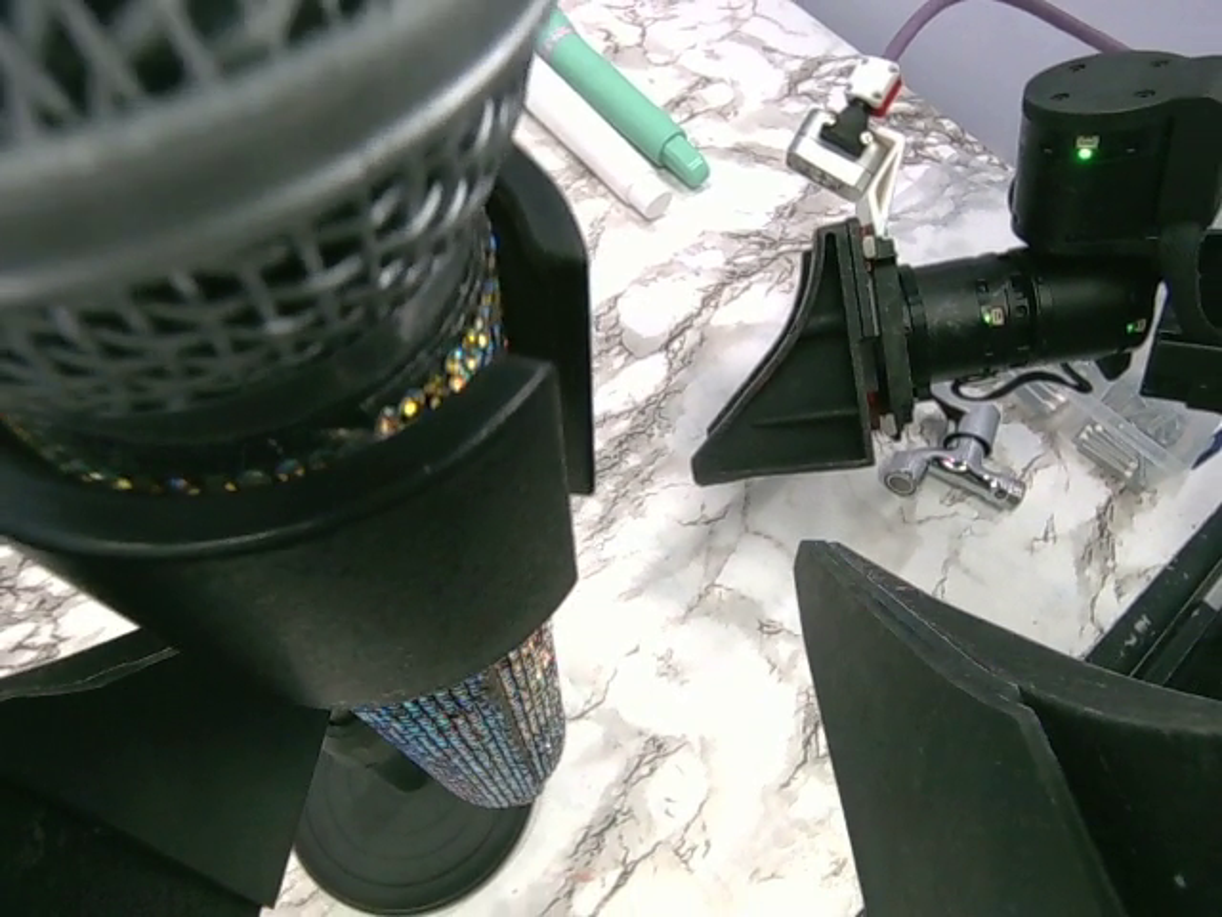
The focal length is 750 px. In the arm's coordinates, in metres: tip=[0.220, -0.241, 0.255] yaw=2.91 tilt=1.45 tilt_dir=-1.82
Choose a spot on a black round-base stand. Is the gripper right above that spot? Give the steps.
Black round-base stand: pixel (388, 841)
Spot straight below the gripper: (531, 785)
Gap right in the image ≈ -0.061 m
Gap up in the image ≈ -0.025 m
Image right, in the arm's axes = (cos(yaw), sin(yaw)) = (cos(2.91), sin(2.91)) = (-0.973, 0.230)
Image up, in the arm's axes = (-sin(yaw), cos(yaw)) = (-0.230, -0.973)
Move = gap right × image right + gap up × image up = -0.061 × (-0.973, 0.230) + (-0.025) × (-0.230, -0.973) = (0.065, 0.010) m
Target = tip + move = (0.220, -0.241) + (0.065, 0.010) = (0.285, -0.231) m
Length of the move = √(0.065² + 0.010²) = 0.066 m
Lined up (within 0.02 m)? 0.066 ≥ 0.02, so no
